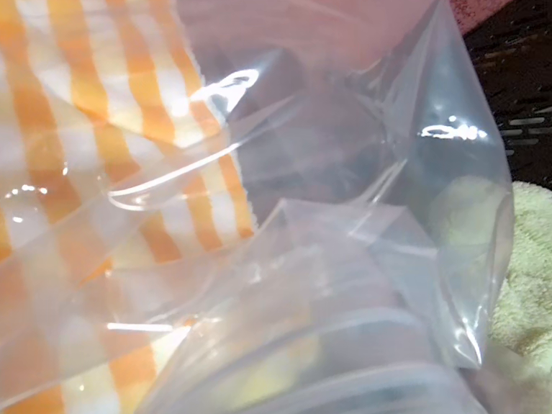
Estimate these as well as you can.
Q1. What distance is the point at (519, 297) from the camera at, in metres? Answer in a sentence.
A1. The camera is separated from the point at (519, 297) by 0.396 m.

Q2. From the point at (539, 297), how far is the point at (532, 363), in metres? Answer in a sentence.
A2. The distance from the point at (539, 297) to the point at (532, 363) is 0.050 m.

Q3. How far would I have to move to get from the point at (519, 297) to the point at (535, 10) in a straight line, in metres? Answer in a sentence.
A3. The Euclidean distance from the point at (519, 297) to the point at (535, 10) measures 0.304 m.

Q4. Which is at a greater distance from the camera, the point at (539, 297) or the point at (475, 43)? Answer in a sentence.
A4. Between the point at (539, 297) and the point at (475, 43), the greater distance from the camera belongs to the point at (475, 43).

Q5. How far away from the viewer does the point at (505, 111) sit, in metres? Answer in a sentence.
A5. The depth of the point at (505, 111) is 0.558 m.

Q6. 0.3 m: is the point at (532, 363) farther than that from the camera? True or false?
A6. True

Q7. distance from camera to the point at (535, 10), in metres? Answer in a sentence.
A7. Measured from the camera, the point at (535, 10) is 0.572 m away.

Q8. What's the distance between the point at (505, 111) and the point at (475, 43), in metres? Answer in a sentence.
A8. In the real scene, the point at (505, 111) and the point at (475, 43) are separated by 0.092 m, point to point.

